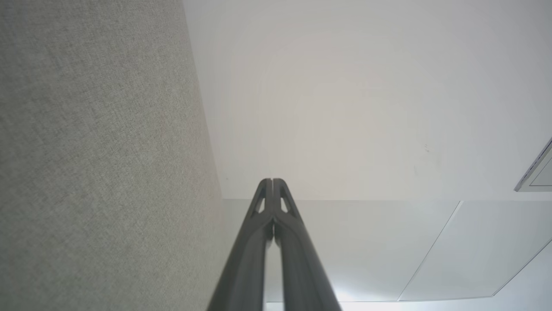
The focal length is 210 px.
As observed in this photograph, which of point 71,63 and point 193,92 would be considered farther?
point 193,92

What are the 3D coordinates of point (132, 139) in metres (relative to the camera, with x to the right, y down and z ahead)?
(-0.130, -0.009, 0.192)

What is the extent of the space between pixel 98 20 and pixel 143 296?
0.246 meters

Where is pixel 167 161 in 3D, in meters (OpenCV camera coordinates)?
(-0.125, 0.014, 0.245)

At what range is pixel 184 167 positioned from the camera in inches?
11.31

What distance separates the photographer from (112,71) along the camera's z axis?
0.558 feet

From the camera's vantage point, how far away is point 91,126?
0.494ft

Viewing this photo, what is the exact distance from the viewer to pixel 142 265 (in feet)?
0.658

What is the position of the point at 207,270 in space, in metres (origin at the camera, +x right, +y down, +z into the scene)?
(-0.114, 0.204, 0.355)

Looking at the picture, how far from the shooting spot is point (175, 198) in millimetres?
261

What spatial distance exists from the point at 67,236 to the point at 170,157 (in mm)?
132

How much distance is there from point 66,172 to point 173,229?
0.146 metres

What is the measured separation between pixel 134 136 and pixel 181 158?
0.088 metres

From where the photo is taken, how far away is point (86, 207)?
0.147m

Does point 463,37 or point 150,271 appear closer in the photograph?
point 150,271

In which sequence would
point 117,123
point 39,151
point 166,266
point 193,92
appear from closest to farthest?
point 39,151 < point 117,123 < point 166,266 < point 193,92

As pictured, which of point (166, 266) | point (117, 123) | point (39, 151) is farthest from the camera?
point (166, 266)

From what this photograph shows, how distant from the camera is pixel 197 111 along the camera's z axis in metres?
0.347

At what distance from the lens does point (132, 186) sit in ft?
0.624

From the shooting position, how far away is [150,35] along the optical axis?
224 millimetres

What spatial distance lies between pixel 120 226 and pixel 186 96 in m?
0.191

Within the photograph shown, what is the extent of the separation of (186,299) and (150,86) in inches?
10.90
